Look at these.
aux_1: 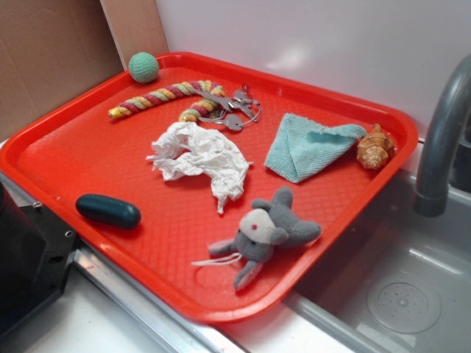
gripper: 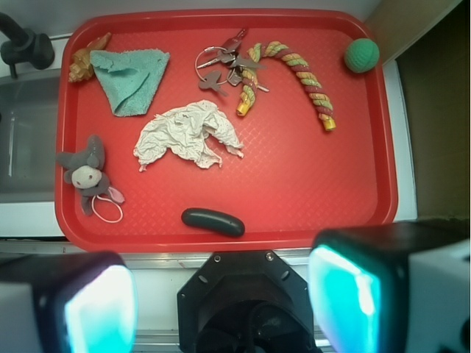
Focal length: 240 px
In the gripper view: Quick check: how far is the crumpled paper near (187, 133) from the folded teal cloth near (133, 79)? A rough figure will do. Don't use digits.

Four inches.

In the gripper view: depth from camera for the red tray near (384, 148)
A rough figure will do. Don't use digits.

Twelve inches.

